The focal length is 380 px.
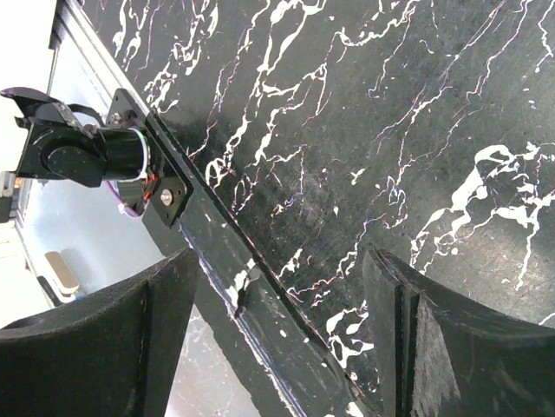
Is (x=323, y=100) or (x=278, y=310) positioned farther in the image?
(x=278, y=310)

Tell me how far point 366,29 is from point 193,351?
40.5cm

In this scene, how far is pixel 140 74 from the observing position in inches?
19.08

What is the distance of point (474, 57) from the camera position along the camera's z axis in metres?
0.229

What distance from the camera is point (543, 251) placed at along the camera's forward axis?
214 mm

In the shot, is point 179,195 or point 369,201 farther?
point 179,195

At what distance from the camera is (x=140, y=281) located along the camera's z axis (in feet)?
0.350

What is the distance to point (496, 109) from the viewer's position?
0.224 meters

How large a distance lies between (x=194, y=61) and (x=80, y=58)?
29.0cm

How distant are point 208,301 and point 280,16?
0.307m

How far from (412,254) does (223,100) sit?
0.240m

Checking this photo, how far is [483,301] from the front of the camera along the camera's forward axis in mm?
239

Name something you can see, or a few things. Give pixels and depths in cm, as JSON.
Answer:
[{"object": "table", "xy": [453, 104], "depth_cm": 24.0}]

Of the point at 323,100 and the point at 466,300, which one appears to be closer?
the point at 466,300

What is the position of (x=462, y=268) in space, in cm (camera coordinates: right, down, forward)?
(12.5, 4.0, 24.6)

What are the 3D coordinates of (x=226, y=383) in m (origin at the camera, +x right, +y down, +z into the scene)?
(-0.058, 0.201, 0.433)

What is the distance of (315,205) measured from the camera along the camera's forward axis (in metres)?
0.323

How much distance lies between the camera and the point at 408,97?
0.852 feet
